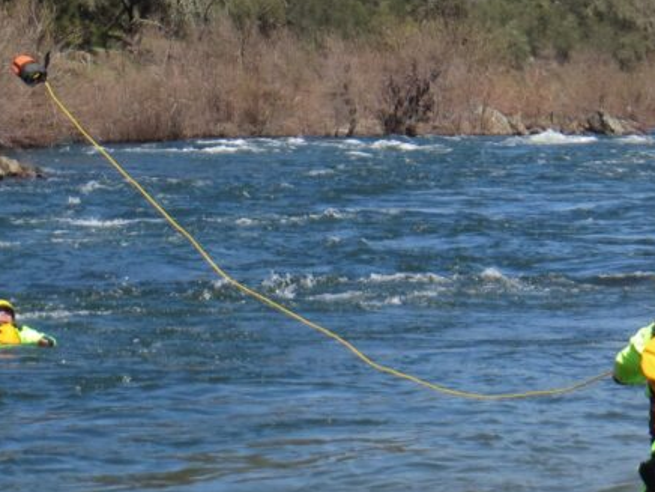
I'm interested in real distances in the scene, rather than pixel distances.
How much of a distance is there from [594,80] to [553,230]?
39.3 metres

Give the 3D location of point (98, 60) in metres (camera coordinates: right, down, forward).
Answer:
(-7.47, -6.02, 56.80)

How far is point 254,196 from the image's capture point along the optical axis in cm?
3119

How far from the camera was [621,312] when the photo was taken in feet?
58.8

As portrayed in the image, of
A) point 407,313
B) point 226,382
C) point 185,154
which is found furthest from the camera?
point 185,154

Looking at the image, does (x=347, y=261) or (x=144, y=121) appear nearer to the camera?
(x=347, y=261)

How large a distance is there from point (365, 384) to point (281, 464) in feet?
10.2

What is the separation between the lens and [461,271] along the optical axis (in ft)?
70.5

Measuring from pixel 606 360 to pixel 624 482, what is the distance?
4.68 meters

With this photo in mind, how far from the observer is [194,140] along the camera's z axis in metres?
49.2

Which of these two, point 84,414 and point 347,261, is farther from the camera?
point 347,261

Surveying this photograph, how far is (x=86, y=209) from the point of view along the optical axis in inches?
1124

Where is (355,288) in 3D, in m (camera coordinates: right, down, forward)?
(0.32, 0.49, 20.04)

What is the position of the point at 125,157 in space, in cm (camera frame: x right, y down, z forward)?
(-482, -211, 4144)

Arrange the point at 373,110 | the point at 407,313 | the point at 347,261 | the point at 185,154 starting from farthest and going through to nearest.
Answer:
the point at 373,110, the point at 185,154, the point at 347,261, the point at 407,313

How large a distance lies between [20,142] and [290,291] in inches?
959

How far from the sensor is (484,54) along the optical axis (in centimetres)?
5894

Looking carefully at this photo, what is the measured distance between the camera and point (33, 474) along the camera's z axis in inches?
431

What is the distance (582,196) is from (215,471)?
70.3ft

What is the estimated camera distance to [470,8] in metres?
76.9

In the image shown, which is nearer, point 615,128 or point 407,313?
point 407,313

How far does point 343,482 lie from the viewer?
1063 cm

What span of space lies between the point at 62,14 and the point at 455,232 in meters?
36.6
